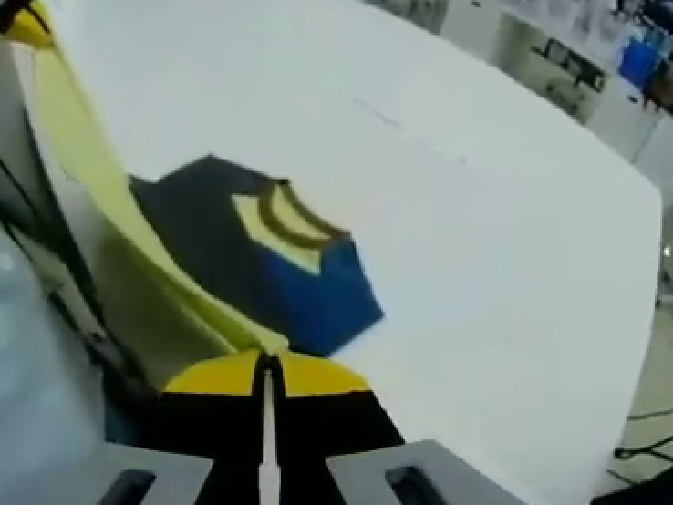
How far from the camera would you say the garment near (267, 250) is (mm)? 455
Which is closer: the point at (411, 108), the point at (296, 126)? point at (296, 126)
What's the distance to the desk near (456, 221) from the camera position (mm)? 561
